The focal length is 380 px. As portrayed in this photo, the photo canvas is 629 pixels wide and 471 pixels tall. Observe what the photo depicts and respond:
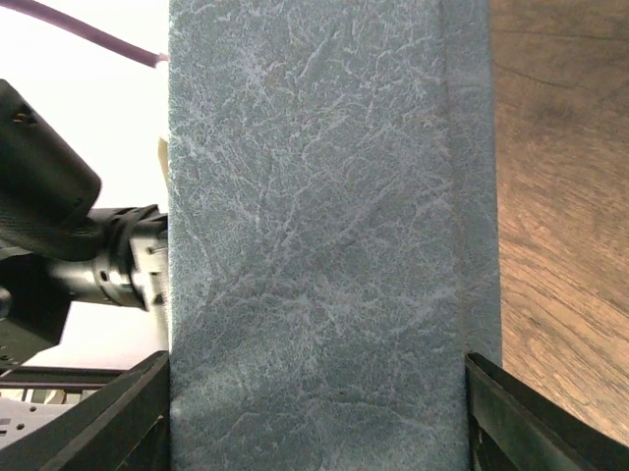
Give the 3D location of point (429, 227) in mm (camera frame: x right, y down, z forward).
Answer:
(25, -2, 81)

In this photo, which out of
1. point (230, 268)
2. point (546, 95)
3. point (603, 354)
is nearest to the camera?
point (230, 268)

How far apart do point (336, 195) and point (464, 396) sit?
50 millimetres

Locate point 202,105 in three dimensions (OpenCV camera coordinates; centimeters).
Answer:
(-2.3, -2.8, 8.1)

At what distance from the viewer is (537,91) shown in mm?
281

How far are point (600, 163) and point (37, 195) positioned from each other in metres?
0.305

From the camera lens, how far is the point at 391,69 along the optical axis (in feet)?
0.273

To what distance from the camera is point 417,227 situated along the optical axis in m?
0.081

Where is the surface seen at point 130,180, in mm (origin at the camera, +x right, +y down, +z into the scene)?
(-290, -88, 608)

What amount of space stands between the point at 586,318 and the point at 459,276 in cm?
19.6

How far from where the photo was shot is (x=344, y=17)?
0.083 meters

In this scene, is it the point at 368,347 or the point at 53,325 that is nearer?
the point at 368,347

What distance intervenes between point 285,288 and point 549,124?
269 mm

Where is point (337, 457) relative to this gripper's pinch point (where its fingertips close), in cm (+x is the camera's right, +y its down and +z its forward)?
(0.4, 1.2, -1.5)

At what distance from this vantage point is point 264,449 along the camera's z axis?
0.079 meters

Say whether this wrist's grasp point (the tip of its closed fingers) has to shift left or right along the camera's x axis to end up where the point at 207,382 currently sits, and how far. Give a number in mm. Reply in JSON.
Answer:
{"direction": "left", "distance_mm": 23}

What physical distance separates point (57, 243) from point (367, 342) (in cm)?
16.6

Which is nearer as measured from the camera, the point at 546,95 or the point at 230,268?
the point at 230,268

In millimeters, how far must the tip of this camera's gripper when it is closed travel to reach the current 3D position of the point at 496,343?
45

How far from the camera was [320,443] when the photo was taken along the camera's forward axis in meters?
0.080

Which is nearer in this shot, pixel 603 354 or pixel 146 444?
pixel 146 444

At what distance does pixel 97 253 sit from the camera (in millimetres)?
188

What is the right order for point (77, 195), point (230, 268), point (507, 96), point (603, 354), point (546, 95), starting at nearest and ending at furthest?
point (230, 268), point (77, 195), point (603, 354), point (546, 95), point (507, 96)

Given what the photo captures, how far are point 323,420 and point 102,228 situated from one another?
15.8 centimetres

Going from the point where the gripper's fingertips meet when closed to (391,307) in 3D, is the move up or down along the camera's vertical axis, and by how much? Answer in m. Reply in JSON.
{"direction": "up", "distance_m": 0.019}

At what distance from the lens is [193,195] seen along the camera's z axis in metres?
0.080

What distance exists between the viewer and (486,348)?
0.095 m
